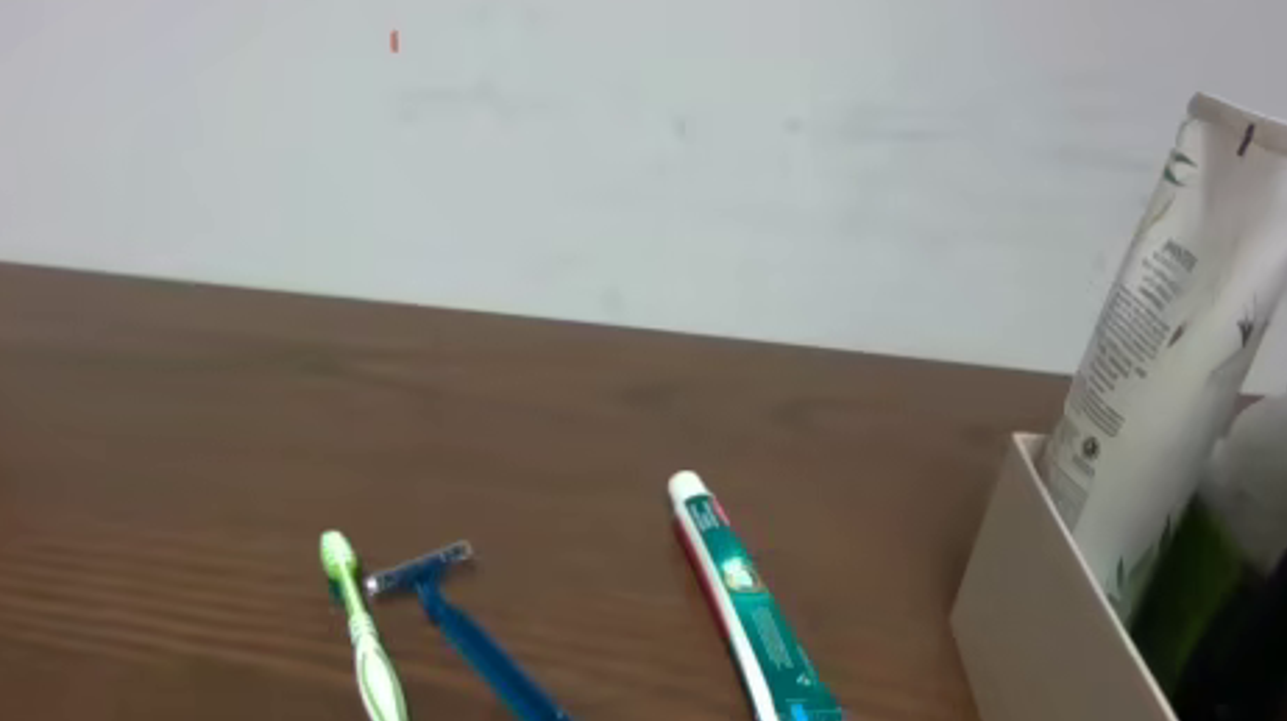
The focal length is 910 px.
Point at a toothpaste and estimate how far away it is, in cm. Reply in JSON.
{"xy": [786, 691], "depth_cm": 32.5}
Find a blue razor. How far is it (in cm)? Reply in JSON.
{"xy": [413, 577], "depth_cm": 37.1}
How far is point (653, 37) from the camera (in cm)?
52.3
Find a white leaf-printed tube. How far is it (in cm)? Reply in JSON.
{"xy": [1249, 165], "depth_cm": 24.3}
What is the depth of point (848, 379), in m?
0.577
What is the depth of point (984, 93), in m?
0.524
